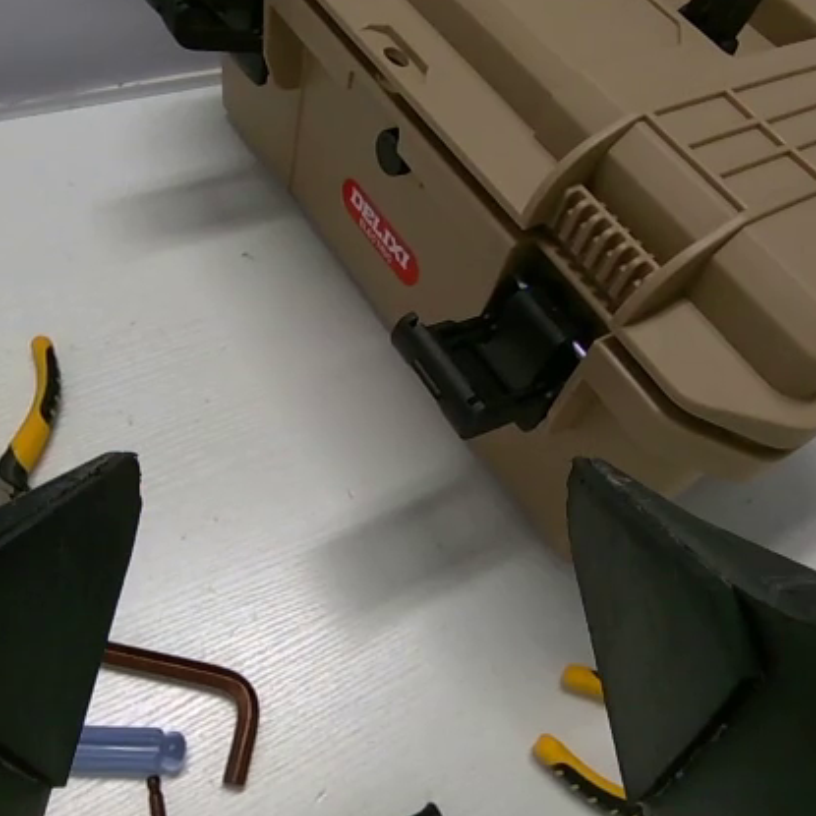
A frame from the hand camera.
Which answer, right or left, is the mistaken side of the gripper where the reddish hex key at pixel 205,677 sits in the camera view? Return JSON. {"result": "right"}
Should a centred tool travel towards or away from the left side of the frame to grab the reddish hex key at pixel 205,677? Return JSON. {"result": "towards"}
